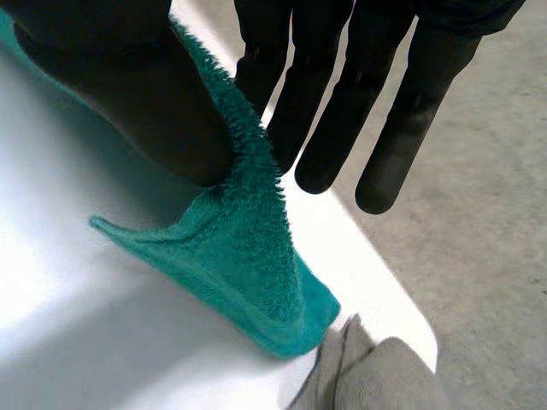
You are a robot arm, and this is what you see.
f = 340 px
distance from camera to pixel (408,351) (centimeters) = 41.0
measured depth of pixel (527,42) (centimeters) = 52.6
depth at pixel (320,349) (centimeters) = 39.6
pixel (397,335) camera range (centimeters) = 55.7
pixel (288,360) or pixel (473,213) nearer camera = pixel (288,360)
